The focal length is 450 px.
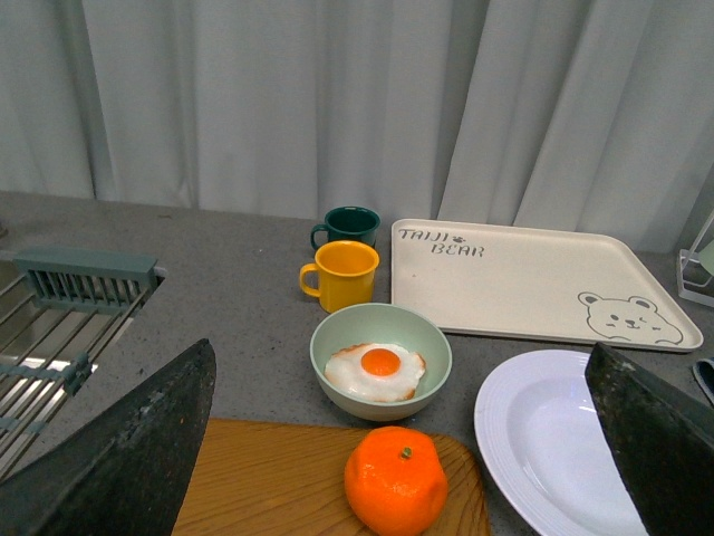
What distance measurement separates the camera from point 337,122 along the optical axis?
67.9cm

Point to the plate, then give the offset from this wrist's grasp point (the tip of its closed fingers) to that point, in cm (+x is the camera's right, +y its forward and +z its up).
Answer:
(548, 447), offset (16.6, 30.4, -14.0)

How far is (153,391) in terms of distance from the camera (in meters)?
0.08

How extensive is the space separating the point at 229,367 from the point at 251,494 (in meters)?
0.15

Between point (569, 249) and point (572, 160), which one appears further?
point (569, 249)

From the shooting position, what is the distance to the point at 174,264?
633 mm

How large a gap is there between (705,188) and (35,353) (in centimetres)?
97.1

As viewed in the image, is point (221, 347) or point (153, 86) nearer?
point (221, 347)

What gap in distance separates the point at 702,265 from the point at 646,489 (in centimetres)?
70.3

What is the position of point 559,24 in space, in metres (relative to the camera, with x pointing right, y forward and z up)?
(0.266, 0.577, 0.328)

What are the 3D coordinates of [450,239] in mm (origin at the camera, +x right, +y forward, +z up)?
(152, 721, 57)

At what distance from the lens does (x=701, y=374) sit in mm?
492

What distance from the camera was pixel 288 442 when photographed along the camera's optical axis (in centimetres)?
38.1

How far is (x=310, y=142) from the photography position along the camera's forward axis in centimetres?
69.0

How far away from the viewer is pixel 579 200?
27.30 inches

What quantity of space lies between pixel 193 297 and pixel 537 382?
416 mm

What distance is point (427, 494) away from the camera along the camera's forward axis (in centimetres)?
30.0

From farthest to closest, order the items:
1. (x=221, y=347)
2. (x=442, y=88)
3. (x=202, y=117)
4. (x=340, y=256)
1. (x=202, y=117)
2. (x=442, y=88)
3. (x=340, y=256)
4. (x=221, y=347)
